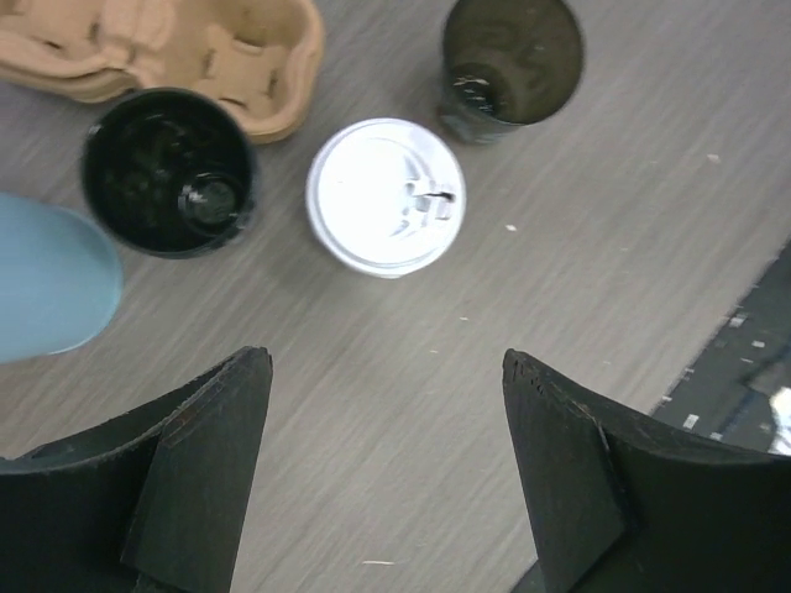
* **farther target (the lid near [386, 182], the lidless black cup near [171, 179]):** the lidless black cup
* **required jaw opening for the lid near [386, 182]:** 4 inches
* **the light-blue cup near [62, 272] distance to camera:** 11 inches
